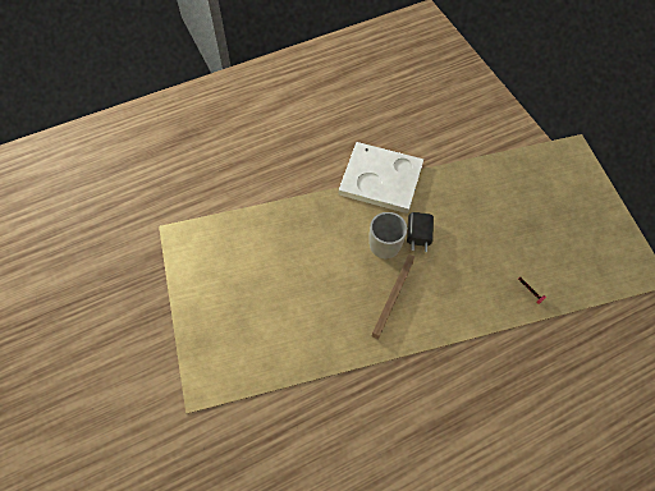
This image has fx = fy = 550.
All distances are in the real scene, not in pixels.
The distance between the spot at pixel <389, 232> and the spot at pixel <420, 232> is 4.8 centimeters.
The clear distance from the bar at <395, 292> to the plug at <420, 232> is 0.8 centimeters.
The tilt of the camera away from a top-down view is 28°.
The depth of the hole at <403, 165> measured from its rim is 0.5 centimeters.
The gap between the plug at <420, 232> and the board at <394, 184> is 1.0 centimeters.
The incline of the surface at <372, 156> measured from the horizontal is 2°.
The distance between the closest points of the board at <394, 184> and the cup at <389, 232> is 3.8 centimeters.
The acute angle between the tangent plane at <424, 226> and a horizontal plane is 3°.
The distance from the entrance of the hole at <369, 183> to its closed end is 0.4 centimeters.
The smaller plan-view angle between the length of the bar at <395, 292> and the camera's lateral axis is 65°.
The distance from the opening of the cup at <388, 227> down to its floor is 4.8 centimeters.
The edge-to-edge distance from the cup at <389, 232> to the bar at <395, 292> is 1.4 centimeters.
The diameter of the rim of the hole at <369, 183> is 4.0 centimeters.
